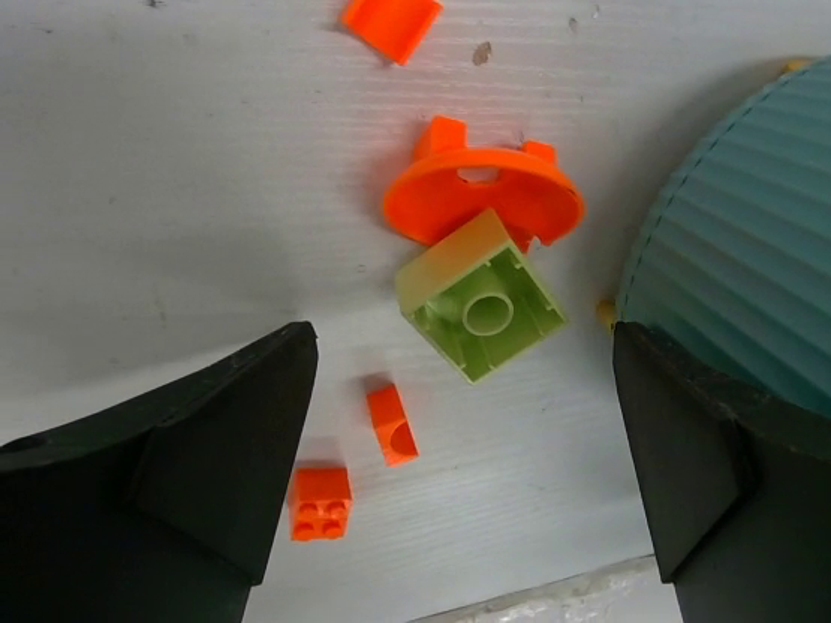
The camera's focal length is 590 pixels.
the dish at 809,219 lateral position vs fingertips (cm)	right: 7.3
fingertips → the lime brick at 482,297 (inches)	0.5
